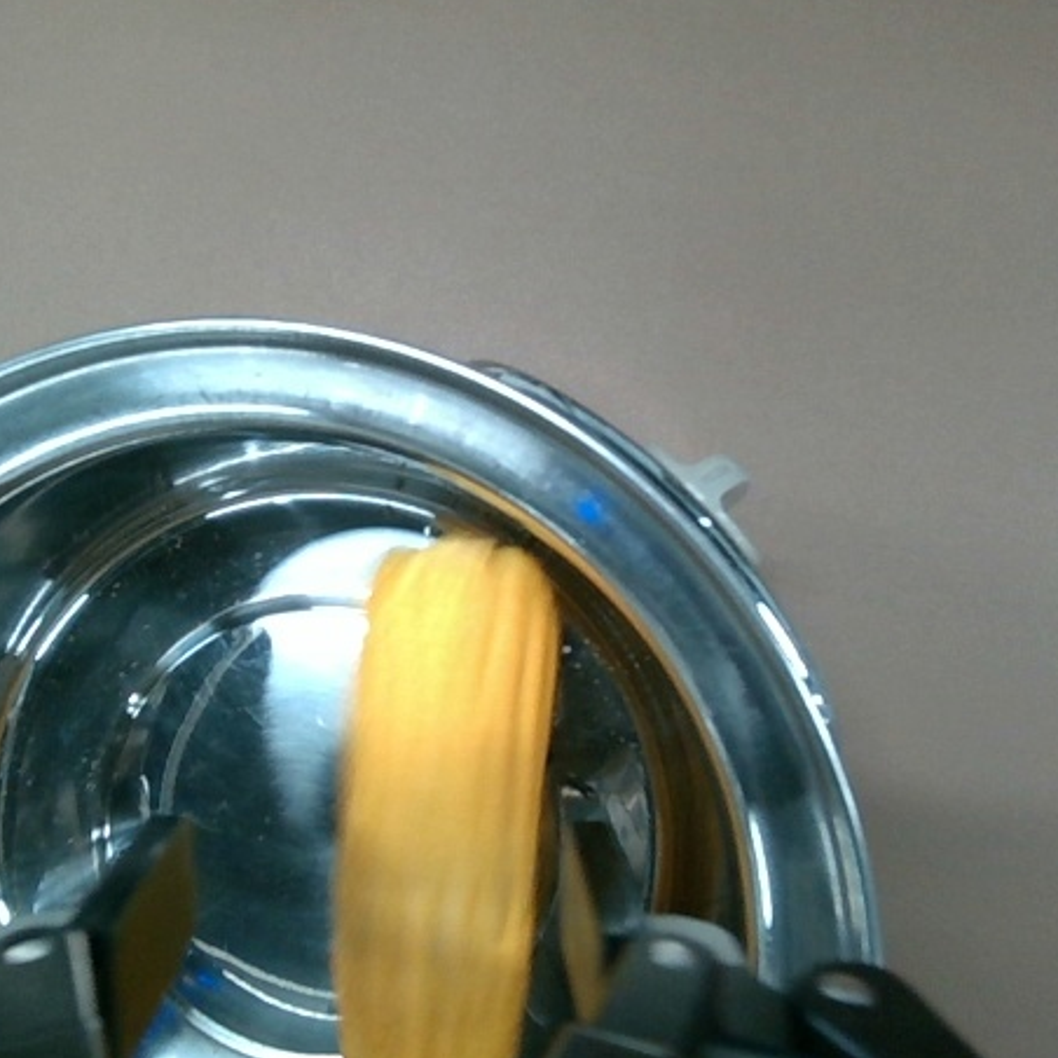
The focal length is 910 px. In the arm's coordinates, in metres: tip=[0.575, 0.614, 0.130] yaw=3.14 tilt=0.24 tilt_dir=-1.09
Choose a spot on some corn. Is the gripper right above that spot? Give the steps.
Corn: at (443, 787)
Where the gripper would land: (387, 857)
Error right in the image: about 0.010 m
Error up in the image: about 0.013 m
Image right, in the arm's axes = (cos(yaw), sin(yaw)) = (cos(3.14), sin(3.14)) = (-1.000, 0.002)
Image up, in the arm's axes = (-sin(yaw), cos(yaw)) = (-0.002, -1.000)
Move = error right * image right + error up * image up = 0.010 * (-1.000, 0.002) + 0.013 * (-0.002, -1.000) = (-0.010, -0.013) m
Target = tip + move = (0.575, 0.614) + (-0.010, -0.013) = (0.565, 0.601) m
Length of the move = sqrt((-0.010)^2 + (-0.013)^2) = 0.016 m
Lined up (within 0.02 m)? 0.016 < 0.02, so yes
